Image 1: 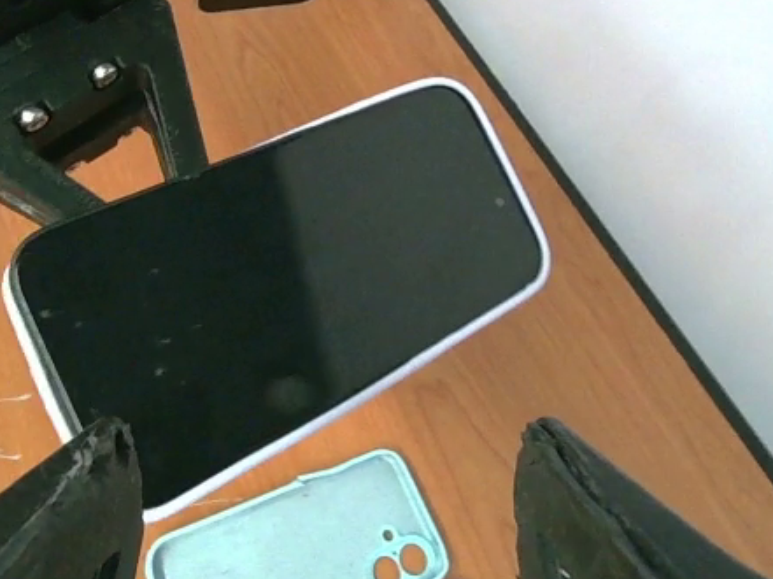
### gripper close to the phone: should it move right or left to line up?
Left.

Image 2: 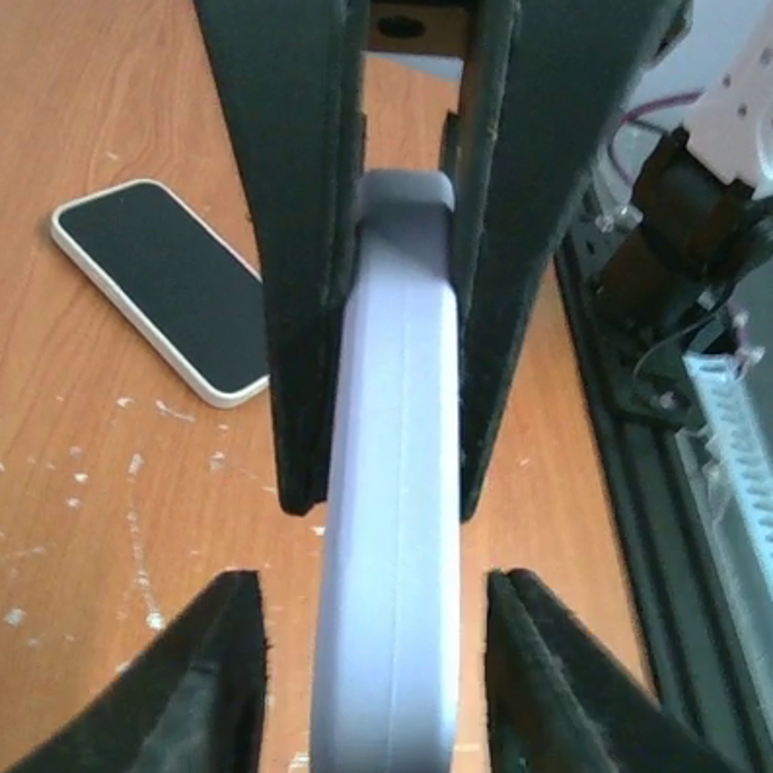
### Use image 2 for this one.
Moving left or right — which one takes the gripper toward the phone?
Left.

